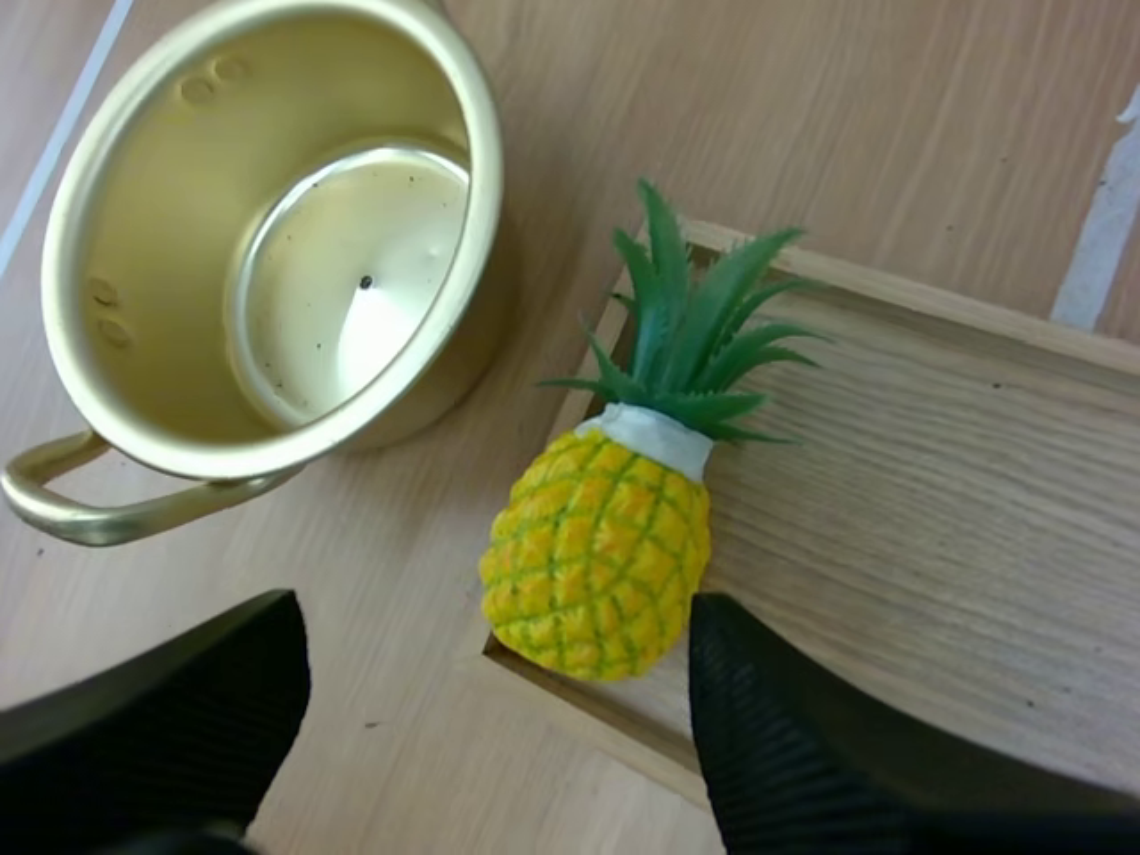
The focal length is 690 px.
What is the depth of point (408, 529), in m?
0.255
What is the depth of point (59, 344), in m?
0.222
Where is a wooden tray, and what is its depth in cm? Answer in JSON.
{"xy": [944, 544], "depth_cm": 19.7}
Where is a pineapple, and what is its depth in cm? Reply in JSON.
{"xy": [592, 569], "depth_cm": 16.7}
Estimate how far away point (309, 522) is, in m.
0.268
